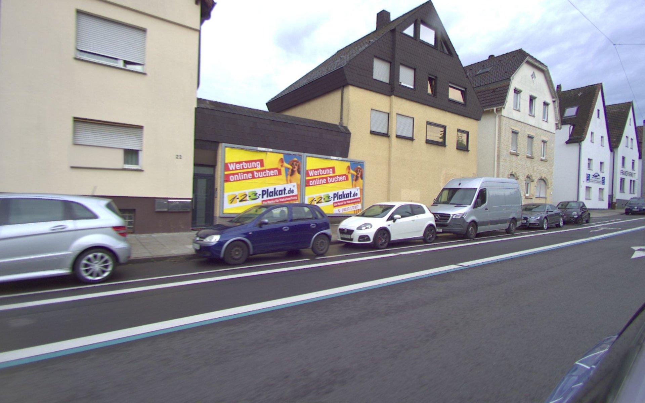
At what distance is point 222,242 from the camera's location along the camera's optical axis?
25.0 ft

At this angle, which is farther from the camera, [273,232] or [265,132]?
[265,132]

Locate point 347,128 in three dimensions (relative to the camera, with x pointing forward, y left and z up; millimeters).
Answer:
(16705, -1465, 3319)

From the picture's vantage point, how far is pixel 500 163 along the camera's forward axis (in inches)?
998

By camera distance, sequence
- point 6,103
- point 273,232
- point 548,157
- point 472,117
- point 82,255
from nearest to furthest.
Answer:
point 82,255 → point 273,232 → point 6,103 → point 472,117 → point 548,157

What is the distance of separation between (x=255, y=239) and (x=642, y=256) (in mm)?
10042

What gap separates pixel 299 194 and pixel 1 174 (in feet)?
32.7

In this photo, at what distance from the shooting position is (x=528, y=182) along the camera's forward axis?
2836cm

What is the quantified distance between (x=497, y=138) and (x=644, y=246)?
16.1m

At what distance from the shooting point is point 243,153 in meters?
13.7

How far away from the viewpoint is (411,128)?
1931cm

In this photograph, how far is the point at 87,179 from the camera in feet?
34.4

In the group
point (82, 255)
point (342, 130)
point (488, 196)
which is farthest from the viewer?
point (342, 130)

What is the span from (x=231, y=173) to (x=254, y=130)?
6.51 feet

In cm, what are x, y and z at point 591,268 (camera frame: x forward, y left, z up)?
(724, -592, -149)

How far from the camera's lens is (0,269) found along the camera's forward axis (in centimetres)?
534

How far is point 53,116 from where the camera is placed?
32.7 feet

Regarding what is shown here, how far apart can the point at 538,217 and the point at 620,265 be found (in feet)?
35.9

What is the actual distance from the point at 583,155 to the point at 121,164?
4178 cm

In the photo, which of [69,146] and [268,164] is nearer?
[69,146]

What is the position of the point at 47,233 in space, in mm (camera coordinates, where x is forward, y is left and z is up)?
(5652, 4594, -582)

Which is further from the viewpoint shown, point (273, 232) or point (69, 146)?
point (69, 146)

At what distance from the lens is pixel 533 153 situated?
2783 centimetres
